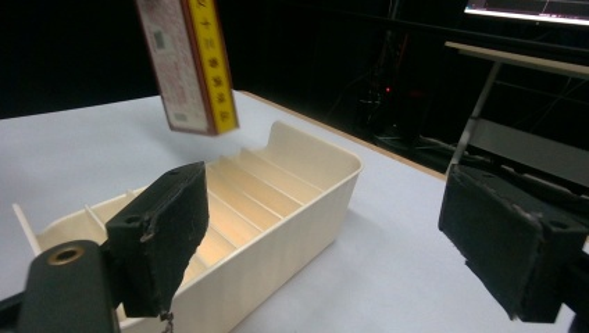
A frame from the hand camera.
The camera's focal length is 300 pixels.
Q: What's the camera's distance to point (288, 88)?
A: roughly 62.5in
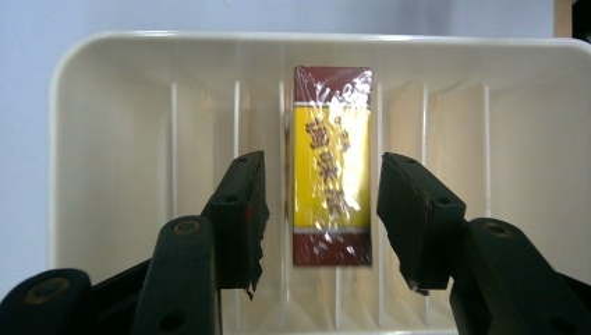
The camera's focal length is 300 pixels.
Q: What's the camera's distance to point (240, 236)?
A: roughly 3.0in
